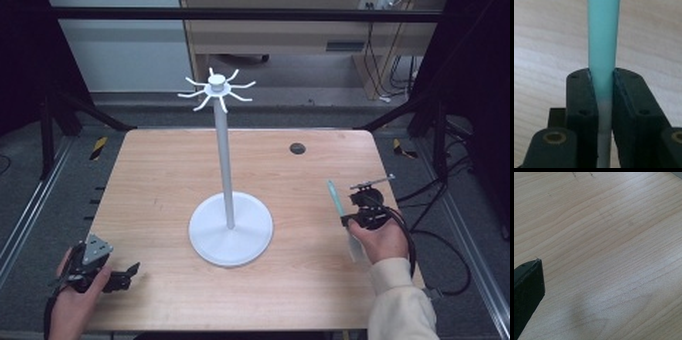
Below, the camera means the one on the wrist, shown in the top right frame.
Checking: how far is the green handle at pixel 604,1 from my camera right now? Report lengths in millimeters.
82
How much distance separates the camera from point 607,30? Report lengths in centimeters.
8.8
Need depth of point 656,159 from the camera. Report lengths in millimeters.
79
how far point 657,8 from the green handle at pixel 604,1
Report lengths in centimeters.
11.8
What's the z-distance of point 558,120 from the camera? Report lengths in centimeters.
8.8
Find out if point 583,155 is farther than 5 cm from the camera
yes
